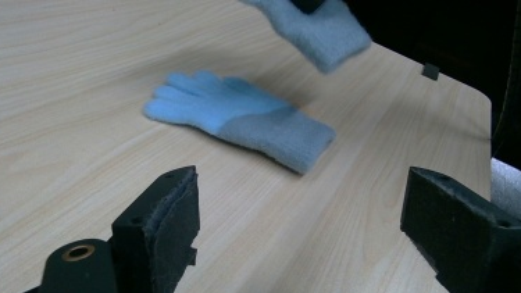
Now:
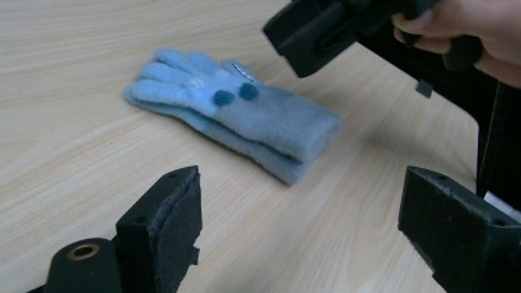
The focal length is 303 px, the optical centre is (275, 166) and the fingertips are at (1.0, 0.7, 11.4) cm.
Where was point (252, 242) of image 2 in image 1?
[269, 231]
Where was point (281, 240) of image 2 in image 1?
[296, 228]
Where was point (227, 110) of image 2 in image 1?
[234, 124]
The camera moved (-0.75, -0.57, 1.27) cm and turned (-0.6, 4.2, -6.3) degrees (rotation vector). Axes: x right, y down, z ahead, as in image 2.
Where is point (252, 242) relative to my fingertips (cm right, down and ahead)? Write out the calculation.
Match in image 1: (269, 231)
Lens distortion: small
With the camera's turn undone = (269, 231) rotated by (0.6, -4.2, 6.3) degrees = (240, 226)
Disparity in y = 226 − 242 = -16 px
Pixels from centre = 226 − 166 = 60 px
Depth = (focal length × move down − pixels from centre × move ahead) ÷ disparity = (303 × (-0.57) − 60 × 1.27) ÷ (-16) = (-172.71 − 76.2) ÷ (-16) = -248.91 ÷ (-16) = 15.6 cm
Right of the camera = (x − centre x) × depth ÷ focal length = (252 − 275) × 15.6 ÷ 303 = -1.2 cm
Down from the camera = (y − centre y) × depth ÷ focal length = (242 − 166) × 15.6 ÷ 303 = 3.9 cm
From the fingertips = (right, down, depth) − fingertips = (-1.2, 3.9, 15.6) − (1.0, 0.7, 11.4) = (-2.2, 3.2, 4.2) cm
Would closing now pinch that exact spot? no
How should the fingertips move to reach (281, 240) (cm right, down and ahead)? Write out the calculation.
Match in image 1: (296, 228)
Lens distortion: small
With the camera's turn undone = (296, 228) rotated by (0.6, -4.2, 6.3) degrees = (267, 225)
Disparity in y = 225 − 240 = -15 px
Pixels from centre = 225 − 166 = 59 px
Depth = (focal length × move down − pixels from centre × move ahead) ÷ disparity = (303 × (-0.57) − 59 × 1.27) ÷ (-15) = (-172.71 − 74.93) ÷ (-15) = -247.64 ÷ (-15) = 16.5 cm
Right of the camera = (x − centre x) × depth ÷ focal length = (281 − 275) × 16.5 ÷ 303 = 0.3 cm
Down from the camera = (y − centre y) × depth ÷ focal length = (240 − 166) × 16.5 ÷ 303 = 4.0 cm
From the fingertips = (right, down, depth) − fingertips = (0.3, 4.0, 16.5) − (1.0, 0.7, 11.4) = (-0.7, 3.3, 5.1) cm
Would closing now pinch that exact spot? no
